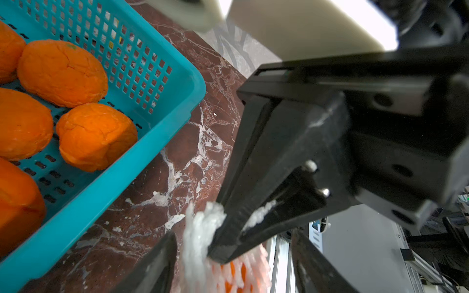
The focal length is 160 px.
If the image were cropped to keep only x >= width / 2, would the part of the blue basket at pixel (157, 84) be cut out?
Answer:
yes
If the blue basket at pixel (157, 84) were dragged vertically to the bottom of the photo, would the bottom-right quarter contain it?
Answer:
no
